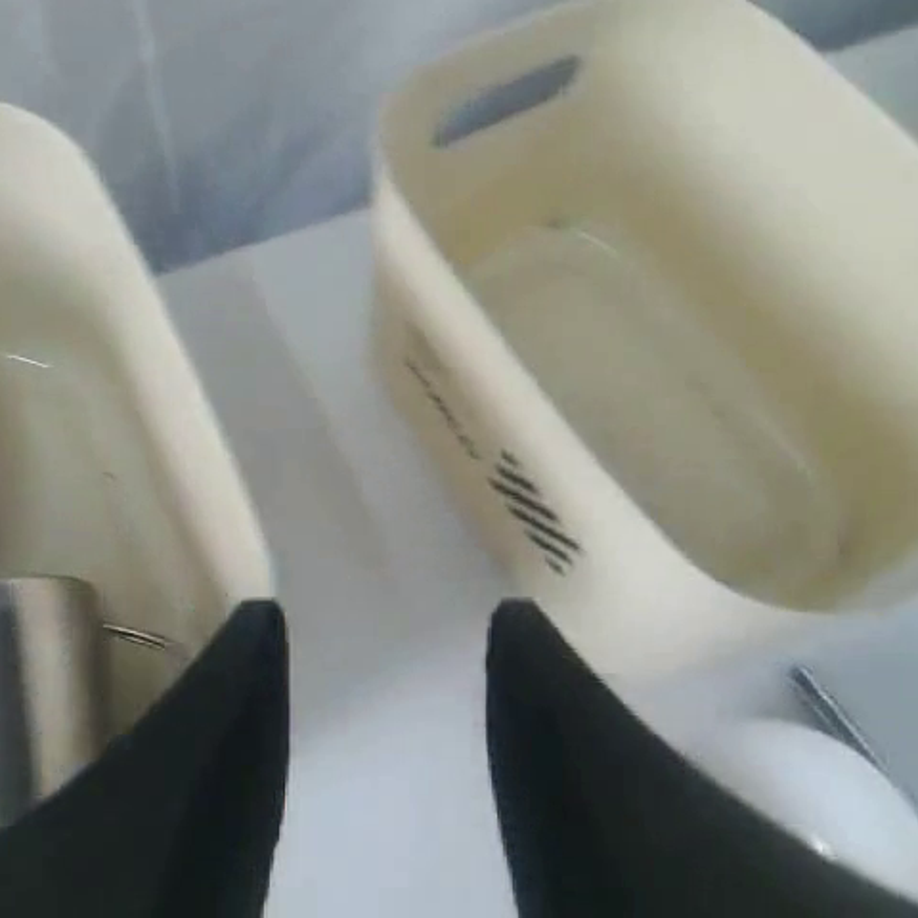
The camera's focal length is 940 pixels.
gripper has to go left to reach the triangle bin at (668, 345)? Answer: no
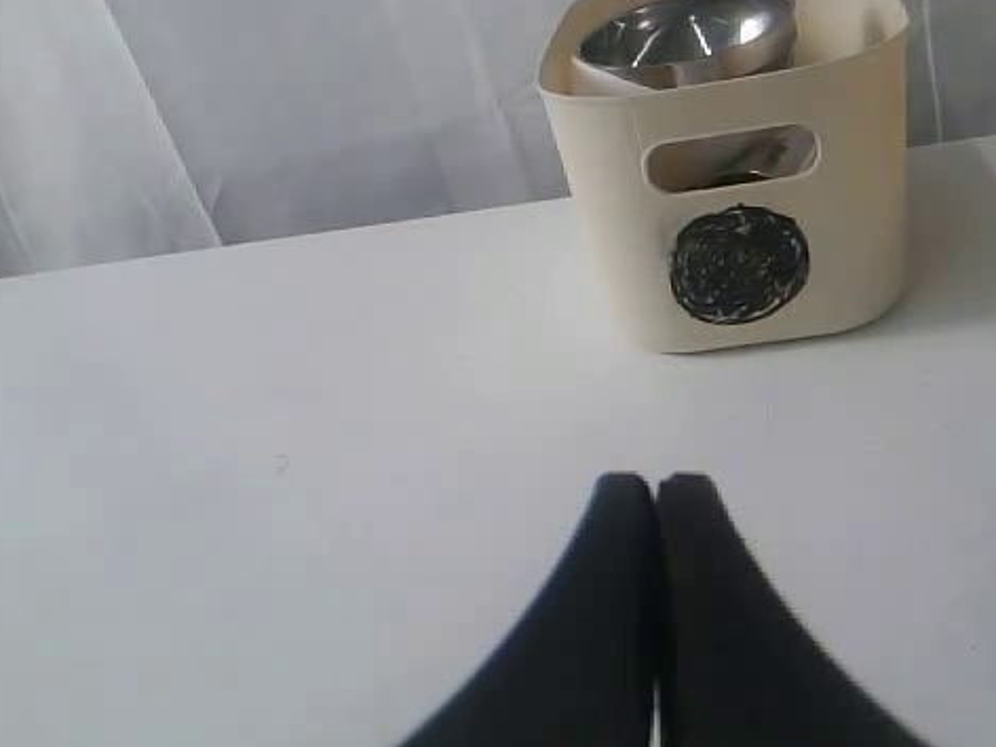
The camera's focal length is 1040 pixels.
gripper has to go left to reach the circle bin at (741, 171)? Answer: no
